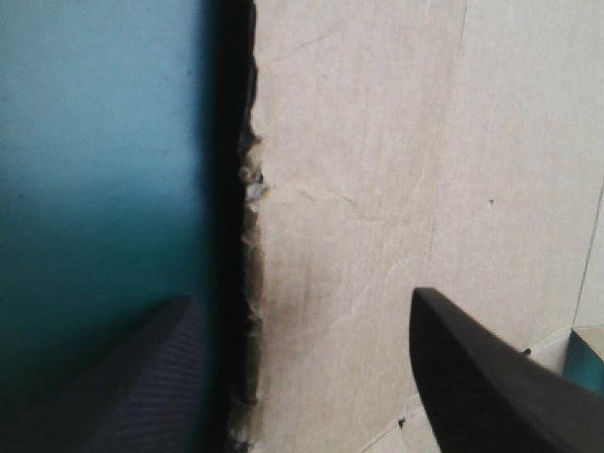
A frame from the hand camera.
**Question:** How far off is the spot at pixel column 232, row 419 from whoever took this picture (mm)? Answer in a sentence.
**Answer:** From where the picture was taken, the spot at pixel column 232, row 419 is about 134 millimetres away.

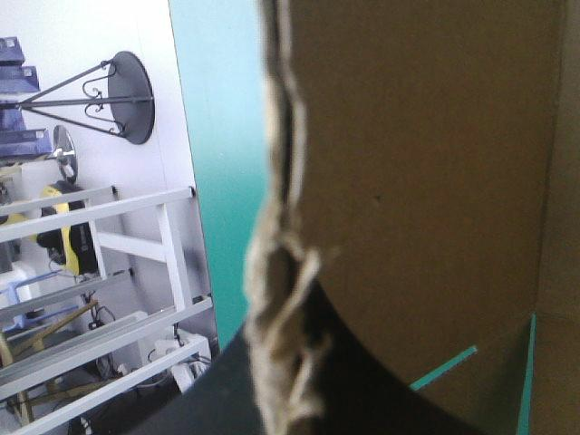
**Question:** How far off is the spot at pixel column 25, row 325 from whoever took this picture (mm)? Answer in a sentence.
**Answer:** From where the picture was taken, the spot at pixel column 25, row 325 is about 2886 millimetres away.

